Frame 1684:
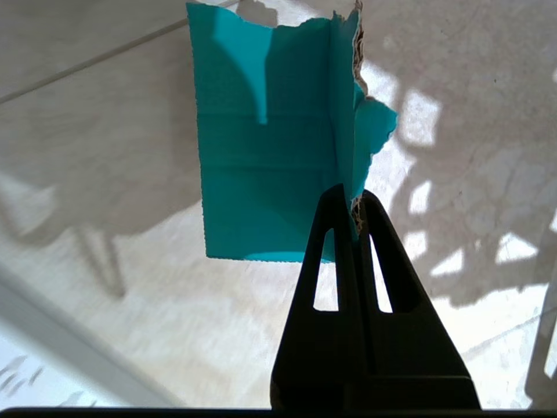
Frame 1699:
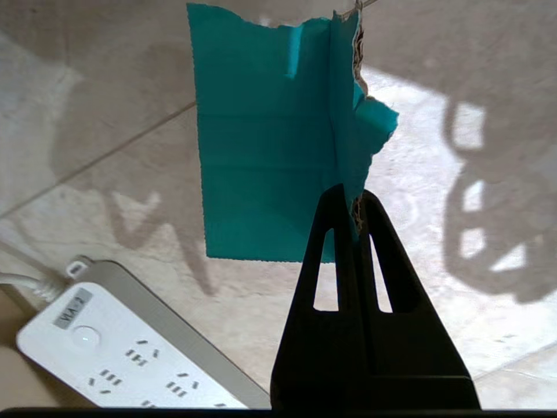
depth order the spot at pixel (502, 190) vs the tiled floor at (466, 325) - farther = The tiled floor at (466, 325)
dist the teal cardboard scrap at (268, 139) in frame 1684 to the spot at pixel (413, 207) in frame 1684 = 172 mm
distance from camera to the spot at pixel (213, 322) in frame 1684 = 292 mm
